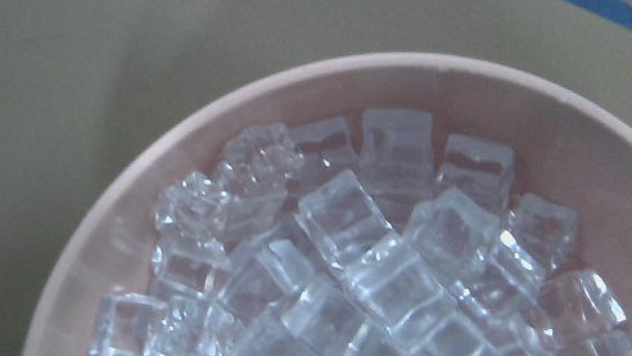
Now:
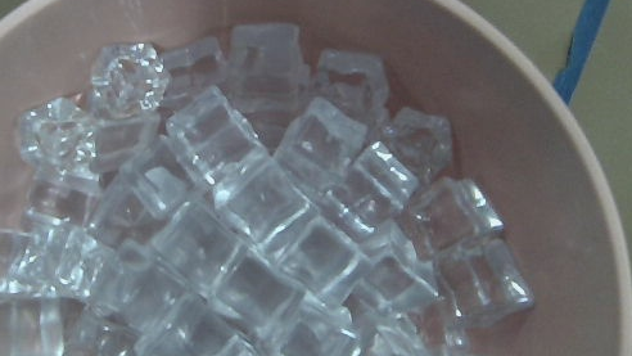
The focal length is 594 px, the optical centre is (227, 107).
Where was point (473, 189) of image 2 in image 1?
[596, 279]
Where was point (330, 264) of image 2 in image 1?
[452, 347]
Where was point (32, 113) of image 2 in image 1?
[171, 189]
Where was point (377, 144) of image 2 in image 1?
[504, 233]
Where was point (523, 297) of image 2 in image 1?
out of view
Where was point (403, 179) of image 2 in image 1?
[529, 267]
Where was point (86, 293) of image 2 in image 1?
out of view
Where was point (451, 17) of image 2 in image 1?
[611, 134]
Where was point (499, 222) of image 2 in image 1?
[621, 314]
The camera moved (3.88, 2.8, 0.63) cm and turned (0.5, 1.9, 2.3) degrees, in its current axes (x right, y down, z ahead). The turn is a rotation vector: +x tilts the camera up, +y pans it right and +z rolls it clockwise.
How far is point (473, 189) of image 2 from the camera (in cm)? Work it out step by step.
In image 1: (596, 279)
Lens distortion: small
Corrected for the turn = (596, 279) rotated by (-0.5, -1.9, -2.3) degrees = (577, 267)
Parallax in x = 577 − 473 = 104 px
Pixels from centre = 577 − 227 = 350 px
Depth = (focal length × move right − pixels from centre × move ahead) / parallax = (594 × 3.88 − 350 × 0.63) / 104 = (2304.72 − 220.5) / 104 = 2084.22 / 104 = 20.0 cm
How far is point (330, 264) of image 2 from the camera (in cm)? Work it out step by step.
In image 1: (452, 347)
Lens distortion: small
Corrected for the turn = (452, 347) rotated by (-0.5, -1.9, -2.3) degrees = (440, 341)
Parallax in x = 440 − 330 = 110 px
Pixels from centre = 440 − 227 = 213 px
Depth = (focal length × move right − pixels from centre × move ahead) / parallax = (594 × 3.88 − 213 × 0.63) / 110 = (2304.72 − 134.19) / 110 = 2170.53 / 110 = 19.7 cm
